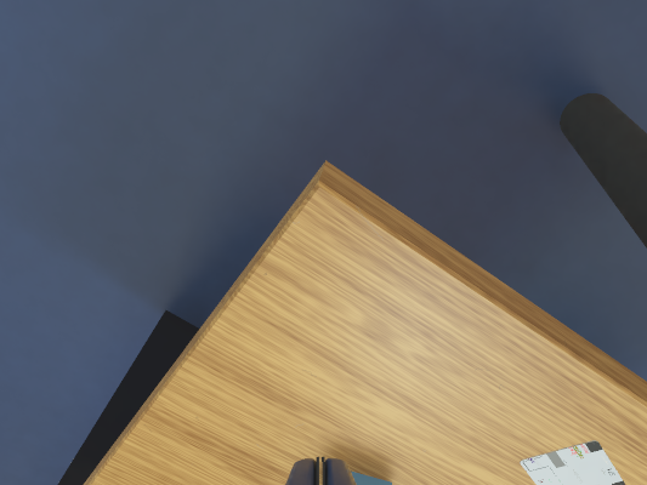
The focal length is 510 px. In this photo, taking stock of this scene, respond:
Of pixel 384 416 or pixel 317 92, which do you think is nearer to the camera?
pixel 384 416

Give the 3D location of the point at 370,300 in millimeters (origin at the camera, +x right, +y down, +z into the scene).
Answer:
(28, 34, 294)

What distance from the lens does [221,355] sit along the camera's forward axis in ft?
1.10

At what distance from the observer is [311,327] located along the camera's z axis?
0.31m

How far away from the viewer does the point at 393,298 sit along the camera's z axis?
292 mm

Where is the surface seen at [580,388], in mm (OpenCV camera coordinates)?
(158, 90, 309)

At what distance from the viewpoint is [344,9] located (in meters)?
0.87

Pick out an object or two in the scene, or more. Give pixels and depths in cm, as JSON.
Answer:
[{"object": "card", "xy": [580, 483], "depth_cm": 35.5}]

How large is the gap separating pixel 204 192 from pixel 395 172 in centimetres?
41.0

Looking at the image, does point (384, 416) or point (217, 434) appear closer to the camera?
point (384, 416)

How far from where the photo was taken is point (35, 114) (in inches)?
41.54

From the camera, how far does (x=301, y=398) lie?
349 millimetres

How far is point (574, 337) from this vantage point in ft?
1.03

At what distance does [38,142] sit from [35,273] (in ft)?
1.24

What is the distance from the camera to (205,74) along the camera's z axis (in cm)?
96.0

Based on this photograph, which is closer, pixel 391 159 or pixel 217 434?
pixel 217 434

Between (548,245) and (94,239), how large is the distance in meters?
1.03

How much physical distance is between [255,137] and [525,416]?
2.637ft
